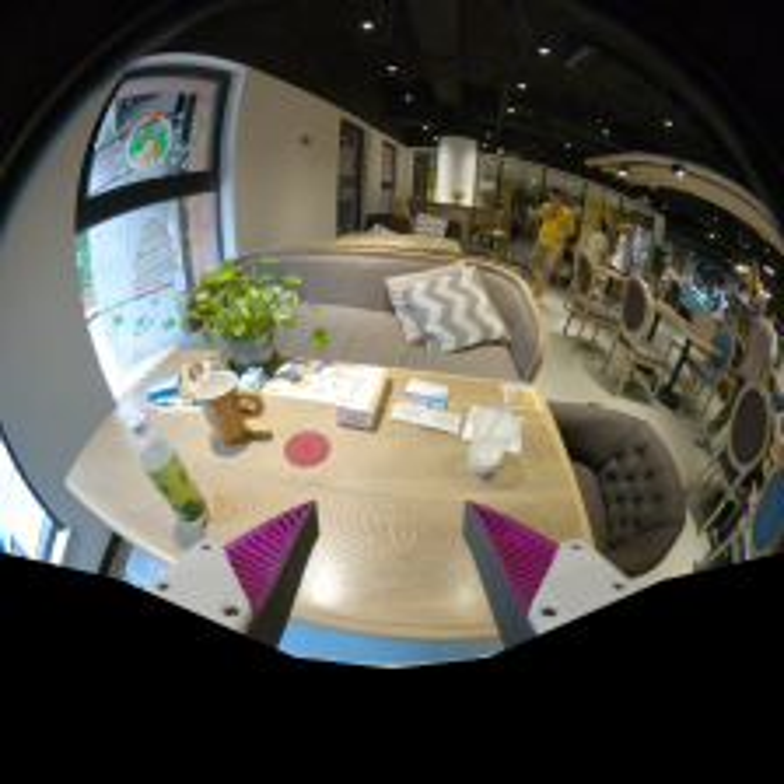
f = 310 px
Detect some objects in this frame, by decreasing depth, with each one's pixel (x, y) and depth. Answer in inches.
- grey chevron pillow: [432, 225]; 141.9 in
- wooden chair: [589, 306]; 93.2 in
- wooden chair: [638, 306]; 66.2 in
- grey sofa: [351, 320]; 60.6 in
- grey chevron pillow: [453, 313]; 52.5 in
- yellow card: [516, 397]; 29.1 in
- white box: [362, 390]; 25.1 in
- green potted plant: [243, 306]; 24.5 in
- red round coaster: [302, 449]; 22.1 in
- brown mug: [218, 393]; 21.5 in
- clear plastic cup: [495, 428]; 19.6 in
- green bottle: [162, 463]; 12.5 in

